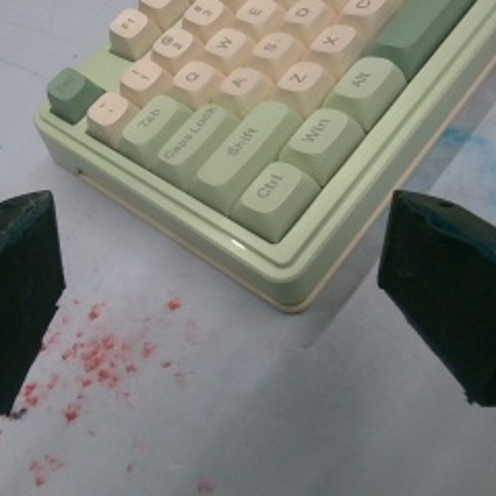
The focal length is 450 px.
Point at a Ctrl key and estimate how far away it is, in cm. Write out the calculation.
Location: (273, 195)
Endpoints: (253, 228), (296, 171)
Size in the image = √((296 − 253)² + (228 − 171)²) = 71 px
True size ≈ 2.1 cm
Depth = focal length × true size ÷ size in the image = 450 × 2.1 ÷ 71 = 13.3 cm
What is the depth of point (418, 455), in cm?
11.1
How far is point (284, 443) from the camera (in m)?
0.123
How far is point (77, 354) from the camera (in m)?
0.161
